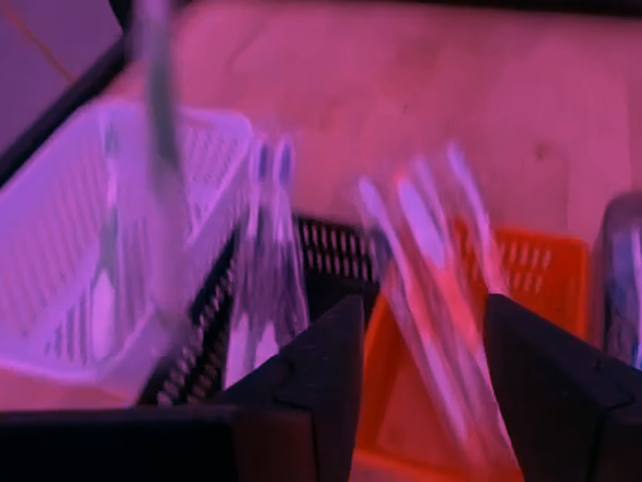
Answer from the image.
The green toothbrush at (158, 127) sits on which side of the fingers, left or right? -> left
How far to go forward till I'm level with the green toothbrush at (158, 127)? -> around 7.0 cm
